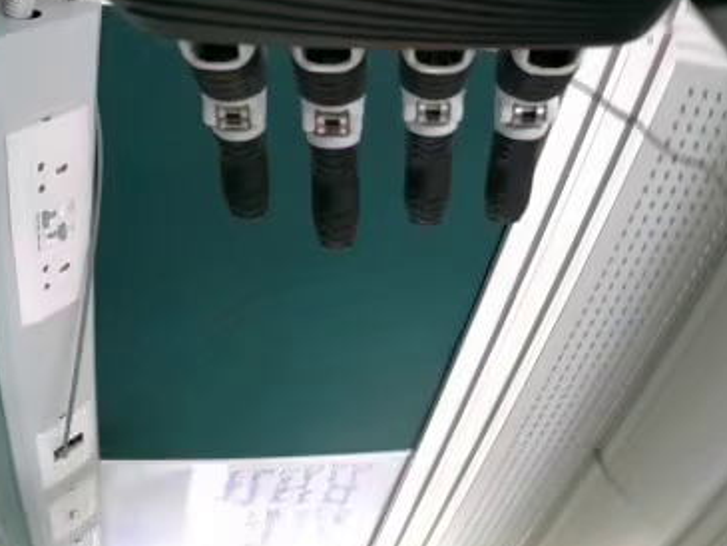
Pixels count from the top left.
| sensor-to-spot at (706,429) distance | 99.4 cm |
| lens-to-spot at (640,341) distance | 101.9 cm |
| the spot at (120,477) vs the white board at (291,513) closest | The spot at (120,477) |
